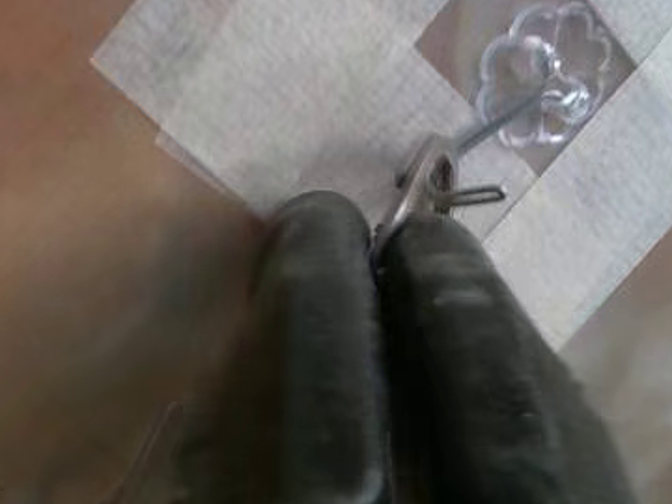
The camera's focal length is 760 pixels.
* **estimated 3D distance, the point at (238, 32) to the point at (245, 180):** 2 cm
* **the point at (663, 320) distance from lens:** 15 cm
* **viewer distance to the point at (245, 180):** 10 cm
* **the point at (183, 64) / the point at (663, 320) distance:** 11 cm
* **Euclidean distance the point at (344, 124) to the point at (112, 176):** 3 cm
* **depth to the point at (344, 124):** 10 cm
